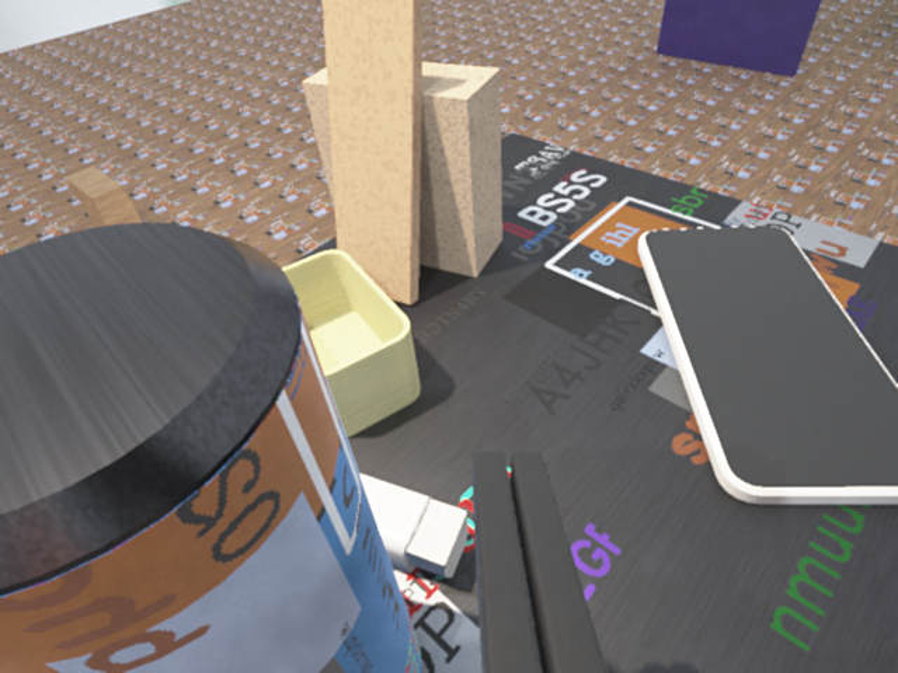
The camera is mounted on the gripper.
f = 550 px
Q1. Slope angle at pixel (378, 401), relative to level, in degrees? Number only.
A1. 90

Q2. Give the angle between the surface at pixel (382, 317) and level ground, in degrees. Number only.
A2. 90

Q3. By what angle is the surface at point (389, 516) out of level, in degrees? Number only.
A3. 0

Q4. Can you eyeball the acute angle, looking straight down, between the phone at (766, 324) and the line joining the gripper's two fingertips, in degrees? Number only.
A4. 88

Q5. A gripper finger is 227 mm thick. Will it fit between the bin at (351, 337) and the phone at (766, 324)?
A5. no

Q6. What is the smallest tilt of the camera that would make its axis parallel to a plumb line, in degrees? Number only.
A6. 46

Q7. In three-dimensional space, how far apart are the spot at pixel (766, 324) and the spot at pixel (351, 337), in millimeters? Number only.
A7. 177

